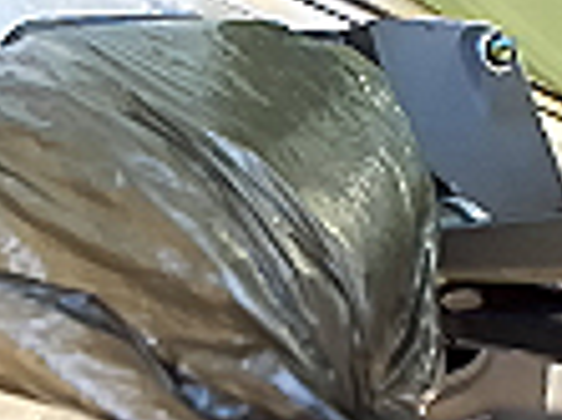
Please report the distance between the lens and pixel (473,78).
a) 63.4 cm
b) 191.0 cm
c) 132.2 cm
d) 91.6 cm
a
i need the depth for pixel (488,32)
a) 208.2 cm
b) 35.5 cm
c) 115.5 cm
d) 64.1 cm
d
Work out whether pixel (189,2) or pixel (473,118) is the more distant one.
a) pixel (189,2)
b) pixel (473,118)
a
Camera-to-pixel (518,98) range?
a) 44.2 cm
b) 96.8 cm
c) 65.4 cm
c
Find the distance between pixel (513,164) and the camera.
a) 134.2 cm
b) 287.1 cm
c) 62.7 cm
c
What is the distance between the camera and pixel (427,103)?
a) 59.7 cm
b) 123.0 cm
a
